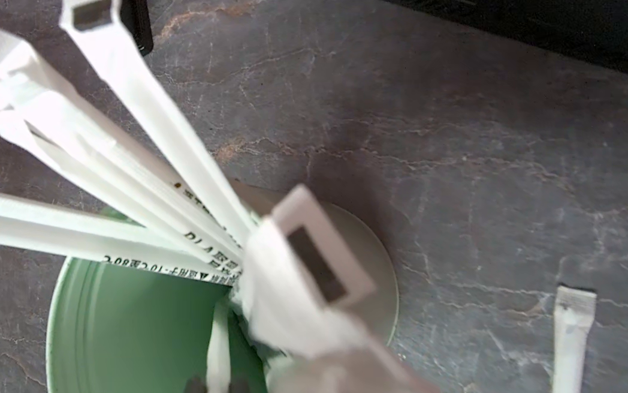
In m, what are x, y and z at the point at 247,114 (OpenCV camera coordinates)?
(-0.049, -0.054, 0.282)

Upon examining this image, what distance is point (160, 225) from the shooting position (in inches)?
4.60

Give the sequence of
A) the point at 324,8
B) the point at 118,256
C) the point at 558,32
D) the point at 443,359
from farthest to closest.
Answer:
the point at 324,8, the point at 443,359, the point at 558,32, the point at 118,256

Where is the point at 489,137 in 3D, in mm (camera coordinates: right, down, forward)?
(91, -31, 245)

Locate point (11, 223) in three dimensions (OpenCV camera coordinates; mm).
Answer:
(-88, 8, 102)

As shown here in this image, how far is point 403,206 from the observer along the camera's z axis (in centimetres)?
25.4

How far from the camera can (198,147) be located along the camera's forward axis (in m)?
0.089

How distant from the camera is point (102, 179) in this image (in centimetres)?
9.5

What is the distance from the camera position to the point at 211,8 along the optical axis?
0.965 ft

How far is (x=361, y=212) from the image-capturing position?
0.260 m

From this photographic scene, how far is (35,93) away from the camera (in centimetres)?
7.1

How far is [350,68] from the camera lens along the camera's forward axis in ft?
0.871

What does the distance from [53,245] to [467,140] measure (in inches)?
8.50

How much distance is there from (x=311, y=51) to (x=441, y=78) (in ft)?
0.263

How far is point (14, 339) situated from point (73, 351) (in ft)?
0.919

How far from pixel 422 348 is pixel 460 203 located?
0.255 feet

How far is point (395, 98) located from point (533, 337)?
136 millimetres

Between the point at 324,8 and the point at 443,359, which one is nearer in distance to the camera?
the point at 443,359

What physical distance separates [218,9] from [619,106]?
0.242 m

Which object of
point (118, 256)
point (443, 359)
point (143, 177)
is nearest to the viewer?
point (143, 177)

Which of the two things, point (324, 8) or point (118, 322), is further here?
point (324, 8)

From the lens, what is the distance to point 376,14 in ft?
0.863

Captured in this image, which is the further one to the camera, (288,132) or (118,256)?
(288,132)
